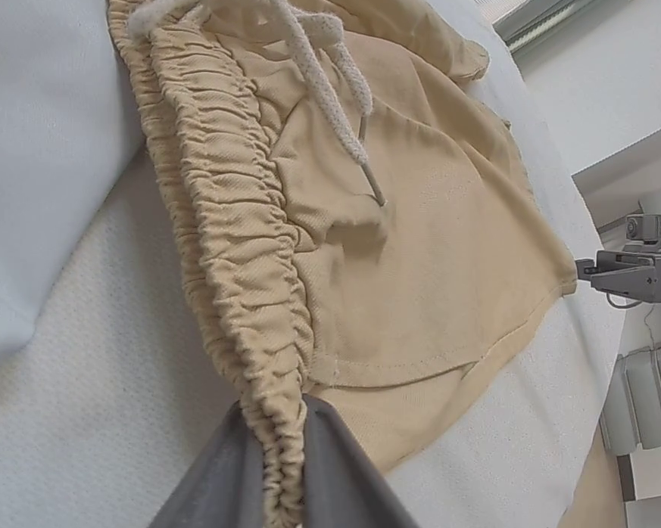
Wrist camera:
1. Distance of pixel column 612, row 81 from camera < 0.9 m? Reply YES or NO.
NO.
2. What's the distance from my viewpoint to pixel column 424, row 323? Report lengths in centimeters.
Roughly 17.9 cm.
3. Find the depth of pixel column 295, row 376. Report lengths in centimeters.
Roughly 8.7 cm.
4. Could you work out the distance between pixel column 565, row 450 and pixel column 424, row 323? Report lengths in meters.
Roughly 0.238 m.
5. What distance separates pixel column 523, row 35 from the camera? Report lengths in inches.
Roughly 68.4 in.
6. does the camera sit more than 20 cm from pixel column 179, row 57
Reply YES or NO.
NO.
